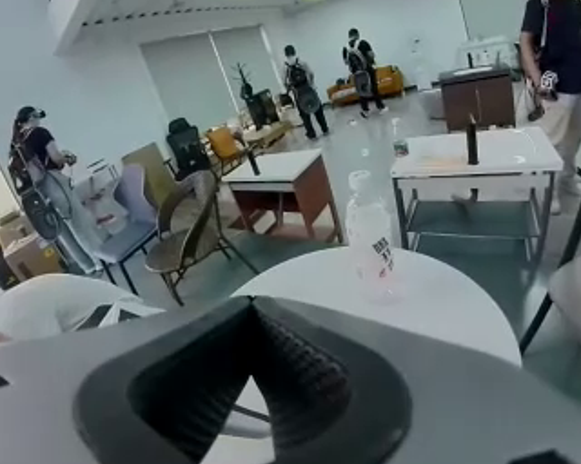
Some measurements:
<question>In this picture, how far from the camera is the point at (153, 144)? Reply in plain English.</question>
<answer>Maybe 3.75 m.</answer>
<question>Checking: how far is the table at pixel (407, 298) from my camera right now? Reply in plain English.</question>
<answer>That's 0.46 m.</answer>
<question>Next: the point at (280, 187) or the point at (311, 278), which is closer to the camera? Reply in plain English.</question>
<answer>The point at (311, 278) sits closer.</answer>
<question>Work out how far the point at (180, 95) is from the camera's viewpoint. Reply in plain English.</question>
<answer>Roughly 3.96 m from the viewpoint.</answer>
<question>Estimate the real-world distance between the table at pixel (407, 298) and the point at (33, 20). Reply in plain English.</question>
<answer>About 4.64 m apart.</answer>
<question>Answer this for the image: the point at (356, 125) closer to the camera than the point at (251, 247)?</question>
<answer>No.</answer>
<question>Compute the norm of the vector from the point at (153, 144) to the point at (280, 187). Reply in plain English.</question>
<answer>Estimated: 3.14 m.</answer>
